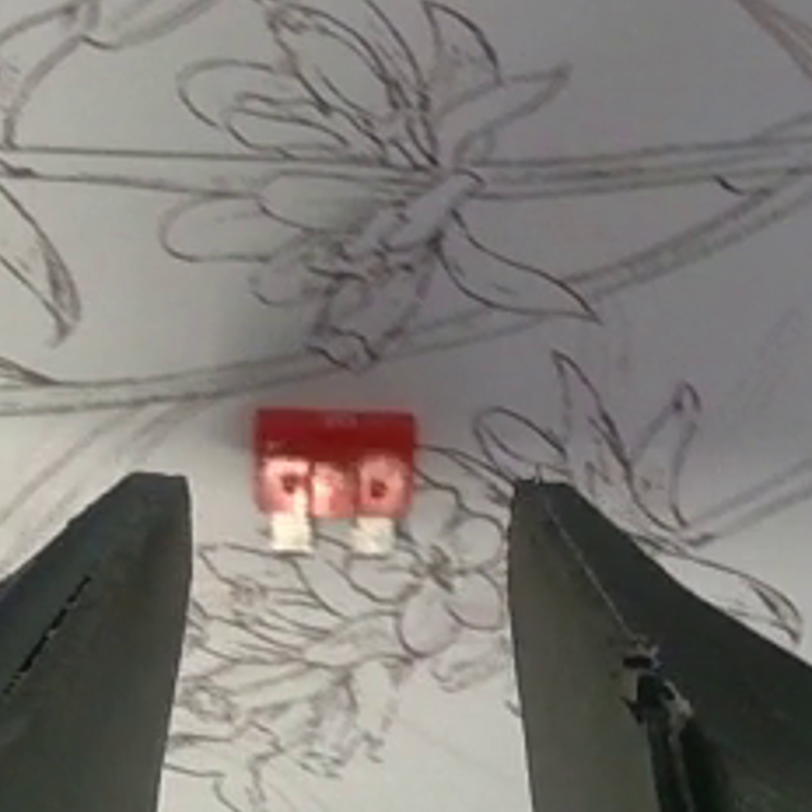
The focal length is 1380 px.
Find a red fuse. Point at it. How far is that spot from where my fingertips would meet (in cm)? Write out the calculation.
Where the fingertips would meet: pixel (315, 510), depth ≈ 14.9 cm
Red fuse: pixel (330, 467), depth ≈ 16.4 cm
Forward = object depth − fingertip depth = 16.4 − 14.9 = 1.5 cm
Right of the fingertips ≈ 0.1 cm
Down from the fingertips ≈ -0.3 cm
Distance = √(forward² + right² + down²) = √(1.5² + 0.1² + (-0.3)²) = 1.5 cm
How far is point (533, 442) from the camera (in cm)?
16.4
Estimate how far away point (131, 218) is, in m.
0.155
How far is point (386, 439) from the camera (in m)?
0.163
